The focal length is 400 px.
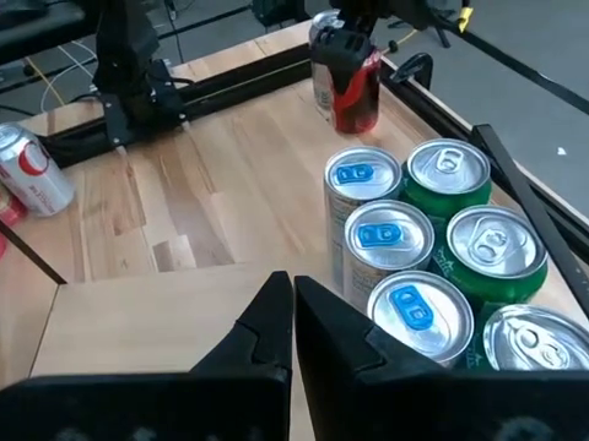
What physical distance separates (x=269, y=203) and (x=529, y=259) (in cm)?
32.0

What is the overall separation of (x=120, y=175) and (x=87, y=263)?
155 mm

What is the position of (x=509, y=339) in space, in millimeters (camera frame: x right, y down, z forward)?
(107, 60, 206)

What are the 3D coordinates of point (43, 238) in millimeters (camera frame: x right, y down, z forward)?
(-339, 24, 508)

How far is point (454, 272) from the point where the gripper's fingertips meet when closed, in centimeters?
16.4

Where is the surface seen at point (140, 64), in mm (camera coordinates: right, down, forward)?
(-216, -220, 540)

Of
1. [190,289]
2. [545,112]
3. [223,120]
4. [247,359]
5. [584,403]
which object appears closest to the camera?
[584,403]

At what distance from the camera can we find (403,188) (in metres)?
0.289

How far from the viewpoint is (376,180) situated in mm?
273

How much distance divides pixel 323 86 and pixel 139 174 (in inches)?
11.80

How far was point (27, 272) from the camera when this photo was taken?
1.553ft

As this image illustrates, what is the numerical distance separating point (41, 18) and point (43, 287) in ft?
2.215

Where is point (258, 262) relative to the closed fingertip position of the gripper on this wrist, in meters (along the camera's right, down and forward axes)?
(-0.039, 0.024, 0.293)

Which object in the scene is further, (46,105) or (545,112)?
(46,105)

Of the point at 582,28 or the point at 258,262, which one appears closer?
the point at 258,262

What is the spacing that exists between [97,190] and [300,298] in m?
0.554

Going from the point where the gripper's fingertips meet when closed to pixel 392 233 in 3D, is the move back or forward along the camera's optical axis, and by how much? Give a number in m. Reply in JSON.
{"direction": "forward", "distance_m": 0.135}

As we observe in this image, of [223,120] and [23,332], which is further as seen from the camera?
[223,120]

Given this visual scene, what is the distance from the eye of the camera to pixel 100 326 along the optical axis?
1.218 feet

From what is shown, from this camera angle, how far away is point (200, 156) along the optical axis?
0.580 meters

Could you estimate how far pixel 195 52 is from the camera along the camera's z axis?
2.569 m

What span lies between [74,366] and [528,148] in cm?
187.0

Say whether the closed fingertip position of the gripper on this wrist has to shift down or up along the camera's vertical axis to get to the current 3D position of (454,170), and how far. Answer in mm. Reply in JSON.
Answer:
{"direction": "up", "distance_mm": 53}

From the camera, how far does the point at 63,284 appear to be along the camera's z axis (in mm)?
404

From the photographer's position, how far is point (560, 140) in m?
1.754

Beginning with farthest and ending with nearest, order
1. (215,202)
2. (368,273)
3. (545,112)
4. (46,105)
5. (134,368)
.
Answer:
(46,105) → (545,112) → (215,202) → (134,368) → (368,273)

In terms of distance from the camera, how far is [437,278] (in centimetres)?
22.3
